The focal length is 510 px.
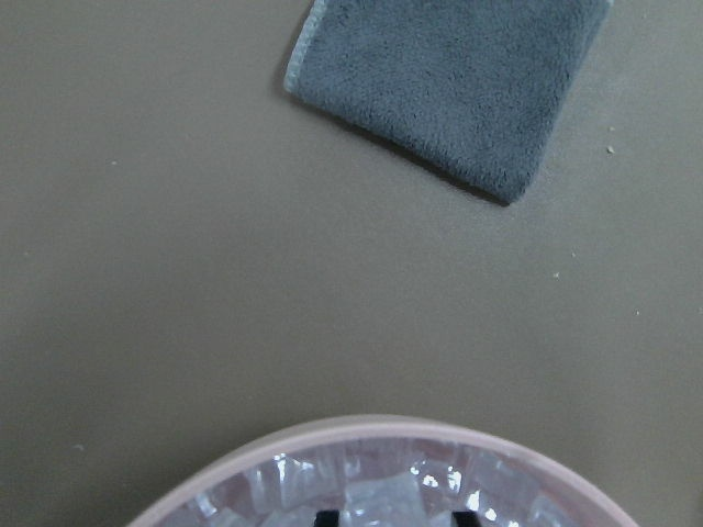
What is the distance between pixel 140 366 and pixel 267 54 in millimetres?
151

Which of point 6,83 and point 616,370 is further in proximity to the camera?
point 616,370

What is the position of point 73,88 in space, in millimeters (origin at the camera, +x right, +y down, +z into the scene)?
(-122, -76, 222)

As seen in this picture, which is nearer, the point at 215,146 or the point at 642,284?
the point at 215,146

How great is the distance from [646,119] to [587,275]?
0.281 feet

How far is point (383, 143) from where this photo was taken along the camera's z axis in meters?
0.239

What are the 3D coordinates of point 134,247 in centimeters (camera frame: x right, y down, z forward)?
(-9.6, -0.6, 22.3)

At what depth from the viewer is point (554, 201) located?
248 mm

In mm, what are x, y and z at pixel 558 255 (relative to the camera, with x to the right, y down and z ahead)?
(100, -3, 248)

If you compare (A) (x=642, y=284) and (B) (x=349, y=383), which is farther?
(A) (x=642, y=284)

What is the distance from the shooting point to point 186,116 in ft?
0.747

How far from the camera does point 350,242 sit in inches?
9.25

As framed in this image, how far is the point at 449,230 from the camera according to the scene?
24.1 centimetres

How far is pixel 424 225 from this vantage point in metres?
0.240

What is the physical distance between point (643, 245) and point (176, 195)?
22.7 centimetres

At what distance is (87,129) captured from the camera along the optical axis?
0.222 m

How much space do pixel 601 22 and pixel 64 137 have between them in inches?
10.21

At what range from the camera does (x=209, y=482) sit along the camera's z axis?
15.0 centimetres

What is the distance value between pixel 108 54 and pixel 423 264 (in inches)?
6.69

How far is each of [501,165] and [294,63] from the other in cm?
10.3

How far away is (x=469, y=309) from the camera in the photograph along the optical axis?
0.792 ft
